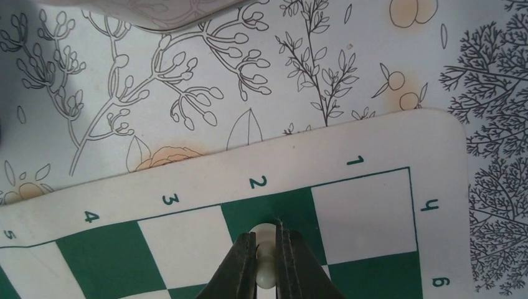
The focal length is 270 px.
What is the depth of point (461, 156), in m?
0.097
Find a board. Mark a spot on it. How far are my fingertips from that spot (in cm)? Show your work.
Where the fingertips would meet: at (270, 247), depth ≈ 9.5 cm
Board: at (127, 236), depth ≈ 11.5 cm
Ahead = object depth - fingertip depth = 11.5 - 9.5 = 2.0 cm
Right of the fingertips ≈ -6.2 cm
Down from the fingertips ≈ 0.3 cm
Total distance = sqrt(ahead^2 + right^2 + down^2) = sqrt(2.0^2 + (-6.2)^2 + 0.3^2) = 6.5 cm
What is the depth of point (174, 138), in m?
0.103
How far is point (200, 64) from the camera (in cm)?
9.4
